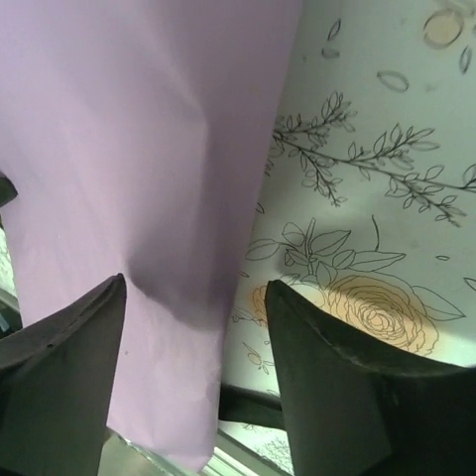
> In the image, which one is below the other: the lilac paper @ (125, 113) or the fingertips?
the fingertips
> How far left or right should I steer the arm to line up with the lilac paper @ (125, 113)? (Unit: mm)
27 mm to the left
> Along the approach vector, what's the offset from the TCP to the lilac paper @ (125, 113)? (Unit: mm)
49 mm
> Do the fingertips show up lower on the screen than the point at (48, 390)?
no
